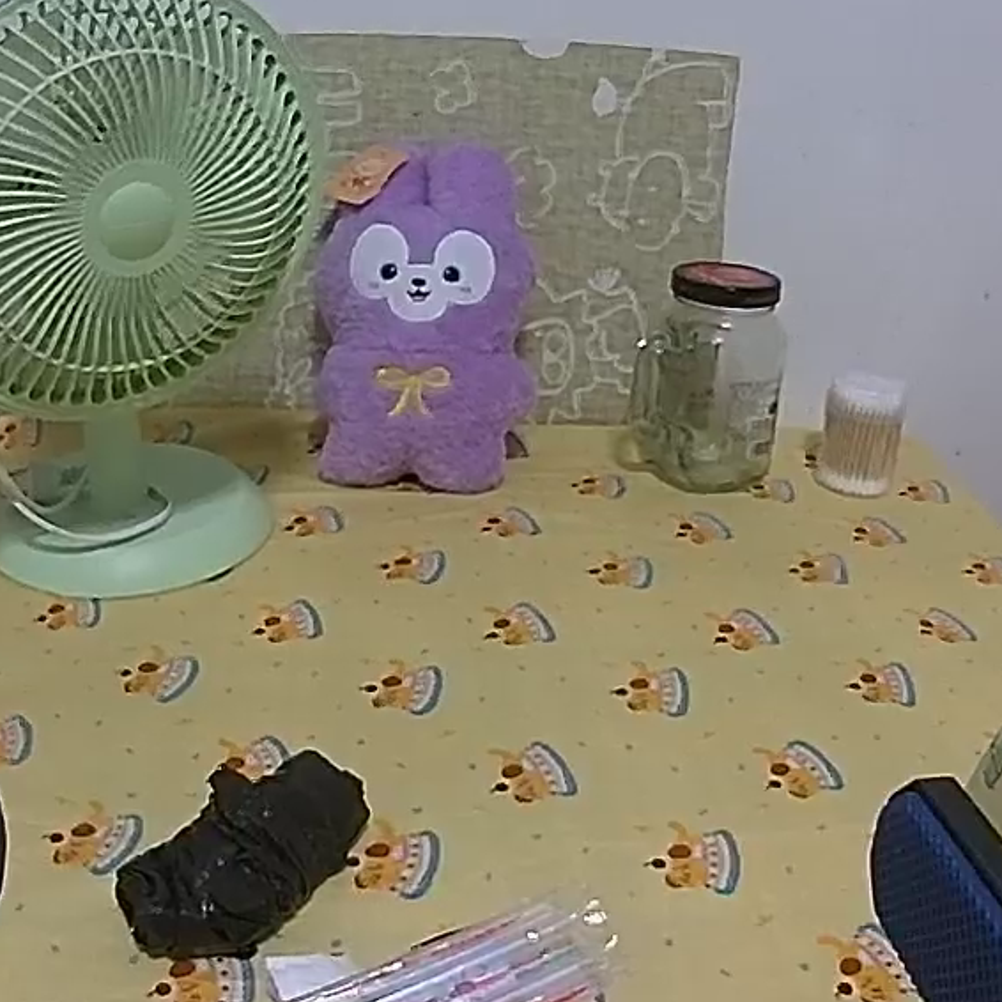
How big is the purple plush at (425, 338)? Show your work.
Physical size ≈ 22.1 cm
Endpoints: (423, 150), (428, 486)
Apparent size = sqrt((428 - 423)^2 + (486 - 150)^2) = 336 px
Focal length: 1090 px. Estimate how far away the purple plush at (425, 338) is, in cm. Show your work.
Depth = focal length * physical size / apparent size = 1090 * 22.1 / 336 = 71.7 cm
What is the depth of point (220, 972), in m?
0.338
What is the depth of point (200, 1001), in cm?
32.6
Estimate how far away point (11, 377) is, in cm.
47.2
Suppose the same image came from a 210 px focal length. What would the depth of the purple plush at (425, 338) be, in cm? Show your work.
Depth = focal length * physical size / apparent size = 210 * 22.1 / 336 = 13.8 cm
